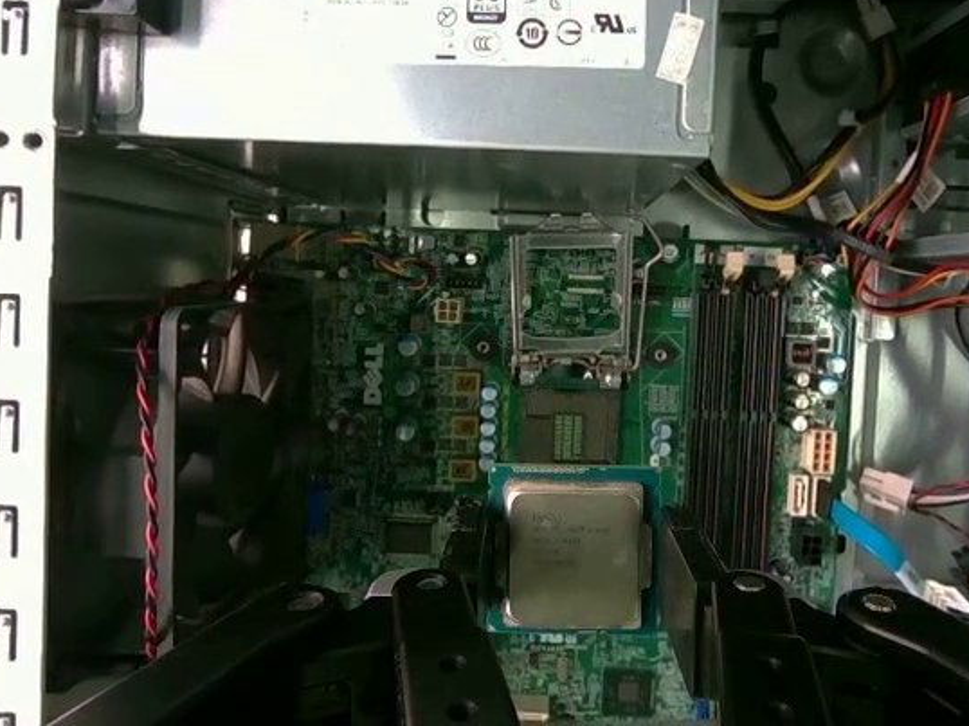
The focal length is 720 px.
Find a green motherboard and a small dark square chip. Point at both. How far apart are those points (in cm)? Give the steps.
Green motherboard: at (422, 402), depth: about 30.4 cm
Small dark square chip: at (627, 689), depth: about 30.6 cm
Difference across the image: about 15.2 cm
Depth difference = 30.6 - 30.4 = 0.2 cm
Total distance = sqrt(difference across the image^2 + depth difference^2) = sqrt(15.2^2 + 0.2^2) = 15.2 cm
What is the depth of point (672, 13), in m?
0.158
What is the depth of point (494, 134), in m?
0.159
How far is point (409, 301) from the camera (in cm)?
30.2
